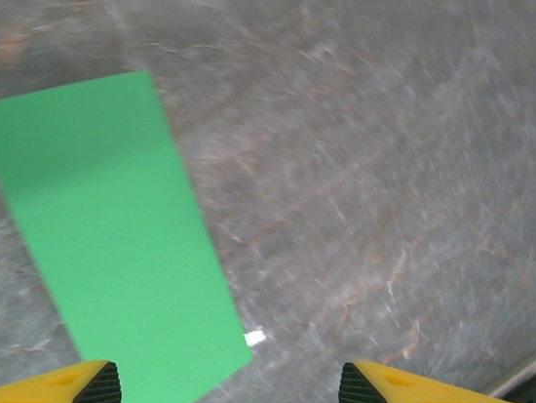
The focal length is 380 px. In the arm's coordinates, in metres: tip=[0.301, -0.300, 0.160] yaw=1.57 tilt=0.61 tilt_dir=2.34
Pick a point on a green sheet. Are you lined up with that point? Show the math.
Green sheet: at (83, 155)
Spot straight below the gripper: (126, 292)
Gap right in the picture ≈ -0.020 m
Gap up in the picture ≈ 0.072 m
Picture right, in the arm's axes = (cos(yaw), sin(yaw)) = (cos(1.57), sin(1.57)) = (0.001, 1.000)
Picture up, in the arm's axes = (-sin(yaw), cos(yaw)) = (-1.000, 0.001)
Move = gap right × picture right + gap up × picture up = -0.020 × (0.001, 1.000) + 0.072 × (-1.000, 0.001) = (-0.072, -0.020) m
Goal = tip + move = (0.301, -0.300) + (-0.072, -0.020) = (0.229, -0.320) m
Length of the move = √((-0.072)² + (-0.020)²) = 0.075 m
Lined up (within 0.02 m)? 0.075 ≥ 0.02, so no
